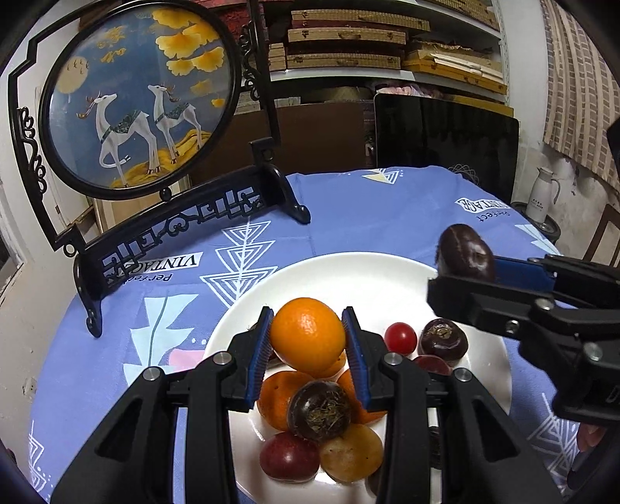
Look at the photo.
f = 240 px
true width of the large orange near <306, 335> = 3 centimeters.
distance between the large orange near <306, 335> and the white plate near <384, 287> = 17 centimeters.
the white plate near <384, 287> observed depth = 24 centimeters.
